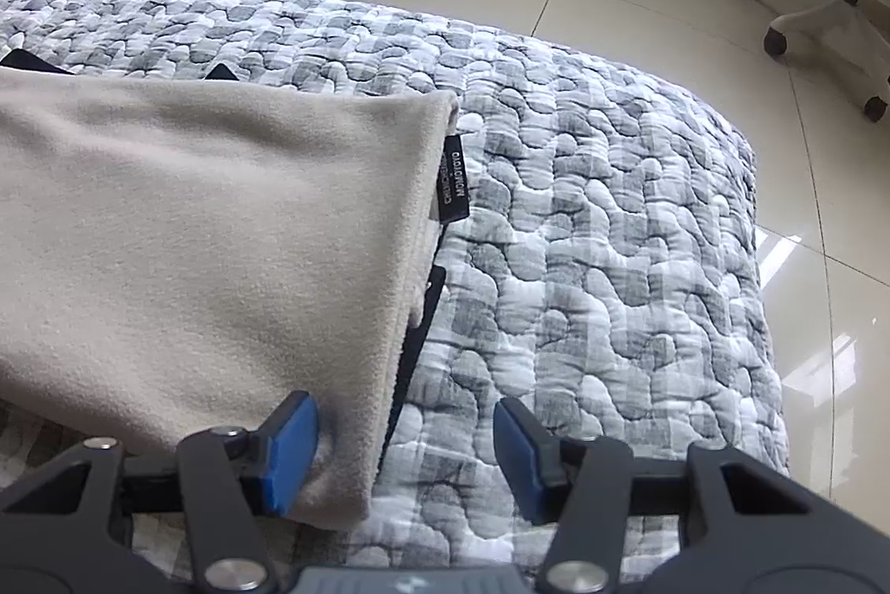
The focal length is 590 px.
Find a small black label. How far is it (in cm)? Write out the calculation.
Pixel: (452, 178)
Edges: (447, 136), (455, 220)
Apparent size = √((455 - 447)² + (220 - 136)²) = 84 px
Actual size ≈ 3.3 cm
Depth = focal length · actual size / apparent size = 590 · 3.3 / 84 = 23.2 cm
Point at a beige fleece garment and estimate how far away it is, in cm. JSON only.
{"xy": [138, 260], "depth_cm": 19.6}
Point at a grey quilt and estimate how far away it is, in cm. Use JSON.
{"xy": [600, 295], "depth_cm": 22.6}
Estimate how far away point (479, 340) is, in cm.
21.0
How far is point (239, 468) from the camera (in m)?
0.087
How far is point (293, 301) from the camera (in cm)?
18.5
